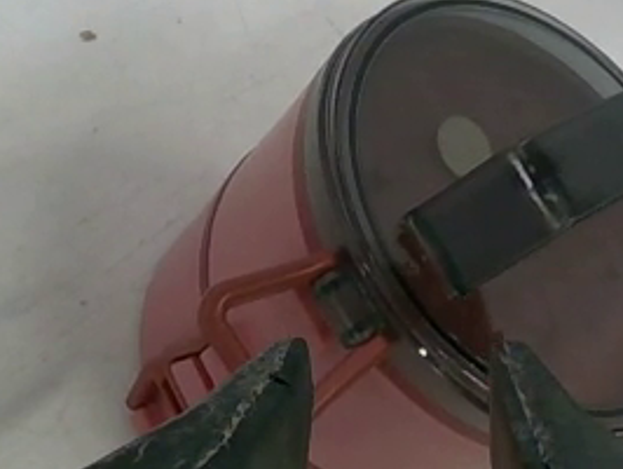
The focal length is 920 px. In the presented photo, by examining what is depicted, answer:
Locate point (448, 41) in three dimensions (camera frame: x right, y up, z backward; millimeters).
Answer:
(40, 56, -265)

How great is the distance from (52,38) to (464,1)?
0.189m

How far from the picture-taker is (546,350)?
236mm

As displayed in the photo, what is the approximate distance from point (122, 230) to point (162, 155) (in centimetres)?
4.0

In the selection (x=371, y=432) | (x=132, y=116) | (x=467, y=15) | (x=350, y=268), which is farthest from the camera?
(x=132, y=116)

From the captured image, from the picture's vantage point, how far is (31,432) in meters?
0.319

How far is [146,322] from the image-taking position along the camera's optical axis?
0.343m

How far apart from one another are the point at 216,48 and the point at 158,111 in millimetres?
49

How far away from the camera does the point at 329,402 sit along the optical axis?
0.233m

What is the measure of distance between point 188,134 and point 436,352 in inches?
8.32

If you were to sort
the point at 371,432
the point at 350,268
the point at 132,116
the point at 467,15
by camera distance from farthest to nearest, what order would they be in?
the point at 132,116
the point at 467,15
the point at 371,432
the point at 350,268

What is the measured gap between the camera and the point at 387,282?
0.713 ft

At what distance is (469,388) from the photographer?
0.219m

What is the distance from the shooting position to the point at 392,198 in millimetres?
230

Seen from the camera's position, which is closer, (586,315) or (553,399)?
(553,399)

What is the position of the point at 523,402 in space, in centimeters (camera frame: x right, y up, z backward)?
(2.6, -2.0, -10.9)

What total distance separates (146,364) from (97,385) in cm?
2.0

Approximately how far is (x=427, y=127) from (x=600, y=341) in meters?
0.076

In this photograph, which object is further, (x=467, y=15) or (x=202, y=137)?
(x=202, y=137)

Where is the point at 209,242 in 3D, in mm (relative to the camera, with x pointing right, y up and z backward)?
(-31, -3, -295)

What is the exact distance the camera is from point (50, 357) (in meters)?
0.332

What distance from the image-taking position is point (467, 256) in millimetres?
216
